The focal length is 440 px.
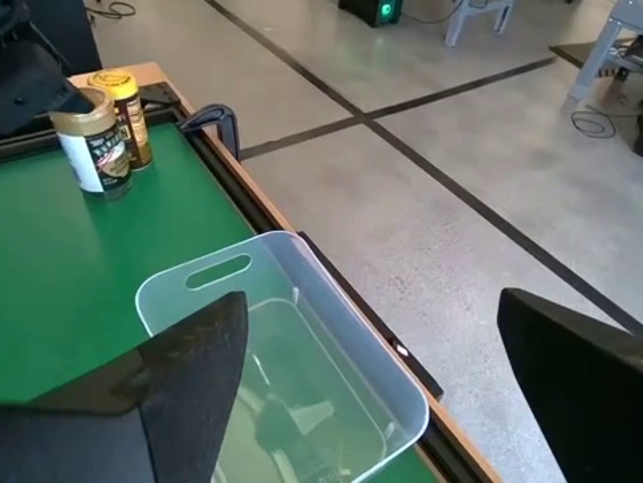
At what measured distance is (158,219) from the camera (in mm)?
480

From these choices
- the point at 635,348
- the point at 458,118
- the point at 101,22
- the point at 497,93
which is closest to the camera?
the point at 635,348

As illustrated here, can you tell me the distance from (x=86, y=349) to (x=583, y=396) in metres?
0.388

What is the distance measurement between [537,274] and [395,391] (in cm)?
144.1

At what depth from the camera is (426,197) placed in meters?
1.819

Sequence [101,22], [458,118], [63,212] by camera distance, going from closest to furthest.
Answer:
[63,212] < [458,118] < [101,22]

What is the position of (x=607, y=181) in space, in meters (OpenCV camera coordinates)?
(1.334, -0.278, 1.999)

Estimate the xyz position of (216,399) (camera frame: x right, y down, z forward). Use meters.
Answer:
(-0.021, 0.031, 0.086)

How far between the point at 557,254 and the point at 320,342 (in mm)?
1560

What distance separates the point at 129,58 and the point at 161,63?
0.195m

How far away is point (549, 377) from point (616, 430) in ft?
0.058

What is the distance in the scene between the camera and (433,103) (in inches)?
93.38

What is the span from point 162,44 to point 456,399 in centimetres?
252.3

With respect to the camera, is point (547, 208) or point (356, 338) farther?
point (547, 208)

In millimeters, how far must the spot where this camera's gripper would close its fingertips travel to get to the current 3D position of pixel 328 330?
287

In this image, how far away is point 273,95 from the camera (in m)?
2.297

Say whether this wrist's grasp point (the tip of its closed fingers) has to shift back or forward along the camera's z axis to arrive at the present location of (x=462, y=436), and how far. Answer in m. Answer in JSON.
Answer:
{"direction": "forward", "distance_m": 0.215}

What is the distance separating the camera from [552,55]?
295.8cm

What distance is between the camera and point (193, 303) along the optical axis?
377 millimetres

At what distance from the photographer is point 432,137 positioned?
2139 millimetres

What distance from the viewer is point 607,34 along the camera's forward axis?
232.3cm

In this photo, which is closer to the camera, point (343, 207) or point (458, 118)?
point (343, 207)

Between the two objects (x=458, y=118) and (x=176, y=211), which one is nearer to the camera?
(x=176, y=211)

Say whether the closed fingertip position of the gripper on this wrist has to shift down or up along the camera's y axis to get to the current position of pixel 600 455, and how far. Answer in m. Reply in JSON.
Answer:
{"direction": "down", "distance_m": 0.018}

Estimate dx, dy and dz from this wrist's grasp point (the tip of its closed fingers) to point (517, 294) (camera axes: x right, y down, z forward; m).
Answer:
(0.033, -0.006, -0.010)

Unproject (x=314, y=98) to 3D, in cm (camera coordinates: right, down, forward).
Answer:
(-3.9, -75.6, 230.6)

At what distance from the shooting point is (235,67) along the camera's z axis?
8.126ft
